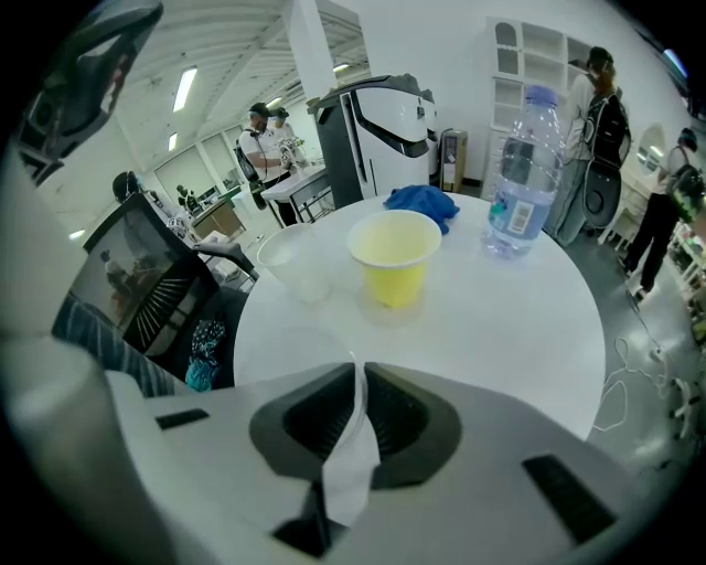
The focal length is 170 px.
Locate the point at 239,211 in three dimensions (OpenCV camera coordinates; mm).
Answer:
(-2691, -1535, 3061)

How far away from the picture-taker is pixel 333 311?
176 millimetres

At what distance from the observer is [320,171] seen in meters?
1.312

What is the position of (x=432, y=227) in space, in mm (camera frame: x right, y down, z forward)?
(56, -40, 119)

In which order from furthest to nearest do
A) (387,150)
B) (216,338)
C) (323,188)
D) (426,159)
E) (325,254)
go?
(323,188) > (426,159) > (387,150) > (216,338) > (325,254)

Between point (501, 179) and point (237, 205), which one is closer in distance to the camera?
point (501, 179)

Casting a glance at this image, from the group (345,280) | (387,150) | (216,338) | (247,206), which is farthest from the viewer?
(247,206)

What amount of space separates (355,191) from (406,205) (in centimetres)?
96.9

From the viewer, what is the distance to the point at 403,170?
855mm

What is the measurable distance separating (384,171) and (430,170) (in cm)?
81.0

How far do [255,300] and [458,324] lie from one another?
253mm

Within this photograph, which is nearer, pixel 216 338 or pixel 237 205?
pixel 216 338

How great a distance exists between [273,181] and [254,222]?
5.791 feet

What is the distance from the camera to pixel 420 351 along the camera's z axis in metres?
0.129

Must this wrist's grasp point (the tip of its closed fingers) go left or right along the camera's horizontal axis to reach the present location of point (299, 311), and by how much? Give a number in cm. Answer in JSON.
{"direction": "left", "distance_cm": 6.4}

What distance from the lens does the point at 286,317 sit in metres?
0.184

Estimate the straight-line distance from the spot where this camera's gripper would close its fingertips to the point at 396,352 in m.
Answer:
0.047

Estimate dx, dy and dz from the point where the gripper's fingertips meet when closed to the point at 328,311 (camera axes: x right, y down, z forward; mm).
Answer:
(-28, -18, 71)

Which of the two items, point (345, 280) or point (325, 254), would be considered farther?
point (325, 254)

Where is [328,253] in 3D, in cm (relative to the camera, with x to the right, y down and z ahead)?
(-5.0, -4.1, 25.1)

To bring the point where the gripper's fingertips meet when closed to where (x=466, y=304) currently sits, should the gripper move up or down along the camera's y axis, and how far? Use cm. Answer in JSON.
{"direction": "up", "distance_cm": 3.0}

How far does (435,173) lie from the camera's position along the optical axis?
4.655ft

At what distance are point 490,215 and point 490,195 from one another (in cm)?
163.4

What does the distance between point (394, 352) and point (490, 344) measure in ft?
0.276

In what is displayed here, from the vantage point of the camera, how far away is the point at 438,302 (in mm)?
153

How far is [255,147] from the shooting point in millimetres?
1161

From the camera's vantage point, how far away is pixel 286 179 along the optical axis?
4.760ft
